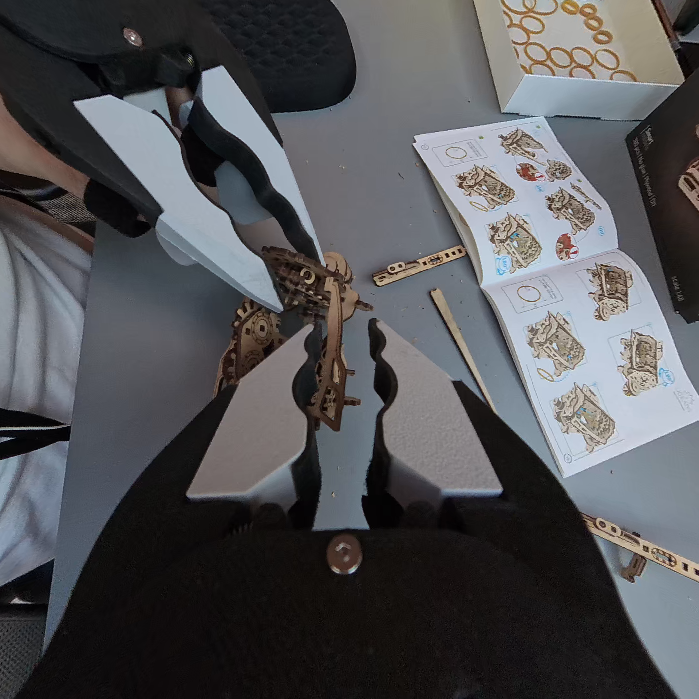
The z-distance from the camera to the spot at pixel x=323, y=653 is 40 mm.
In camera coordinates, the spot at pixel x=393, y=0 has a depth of 306 mm.
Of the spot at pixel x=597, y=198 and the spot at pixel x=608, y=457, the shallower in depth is the spot at pixel x=608, y=457.
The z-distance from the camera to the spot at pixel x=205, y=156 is 158 mm.
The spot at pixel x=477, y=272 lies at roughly 238 mm from the camera.
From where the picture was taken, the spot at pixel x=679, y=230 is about 250 mm away.
